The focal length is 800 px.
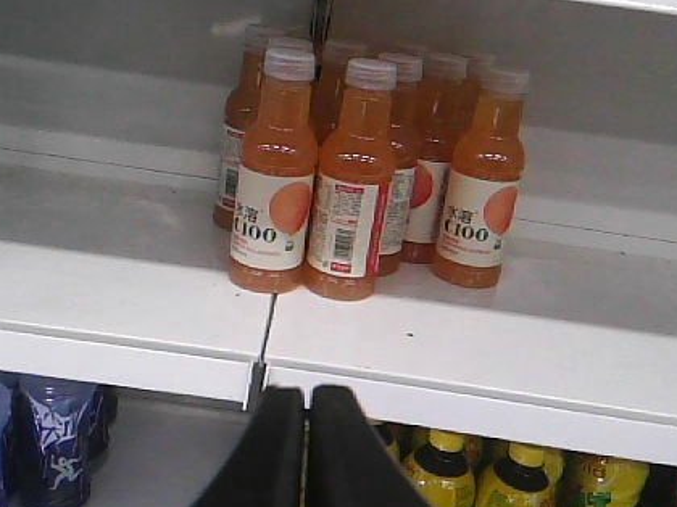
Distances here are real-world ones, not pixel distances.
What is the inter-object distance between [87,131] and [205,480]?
40.6 centimetres

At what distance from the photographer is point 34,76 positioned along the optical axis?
83.3 cm

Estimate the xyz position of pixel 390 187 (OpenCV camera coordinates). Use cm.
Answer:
(4.5, -5.7, 69.0)

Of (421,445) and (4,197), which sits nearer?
(421,445)

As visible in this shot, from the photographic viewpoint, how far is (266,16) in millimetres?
813

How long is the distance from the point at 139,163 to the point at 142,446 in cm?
32.8

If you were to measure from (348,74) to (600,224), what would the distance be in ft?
1.31

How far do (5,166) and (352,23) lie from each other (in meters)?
0.40

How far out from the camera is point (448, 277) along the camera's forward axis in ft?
2.44

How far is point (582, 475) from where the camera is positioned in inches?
30.28

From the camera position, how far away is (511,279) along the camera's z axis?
773 millimetres

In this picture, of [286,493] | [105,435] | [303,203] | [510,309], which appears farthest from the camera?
[105,435]

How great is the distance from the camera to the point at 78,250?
2.260ft

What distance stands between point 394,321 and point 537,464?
0.581ft

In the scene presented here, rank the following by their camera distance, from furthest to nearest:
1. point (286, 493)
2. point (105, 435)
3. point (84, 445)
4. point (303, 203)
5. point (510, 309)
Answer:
point (105, 435) → point (84, 445) → point (510, 309) → point (303, 203) → point (286, 493)

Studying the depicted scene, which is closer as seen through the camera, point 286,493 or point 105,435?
point 286,493

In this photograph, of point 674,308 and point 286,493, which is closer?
point 286,493

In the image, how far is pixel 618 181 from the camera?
0.87 metres

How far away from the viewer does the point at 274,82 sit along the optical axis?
2.013 ft

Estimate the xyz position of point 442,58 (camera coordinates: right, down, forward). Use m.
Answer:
(0.094, -0.177, 0.725)

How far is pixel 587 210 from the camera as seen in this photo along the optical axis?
0.88 meters

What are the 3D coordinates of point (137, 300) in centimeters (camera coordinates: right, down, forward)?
(-15.8, 3.7, 62.3)

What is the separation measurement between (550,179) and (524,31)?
0.16m
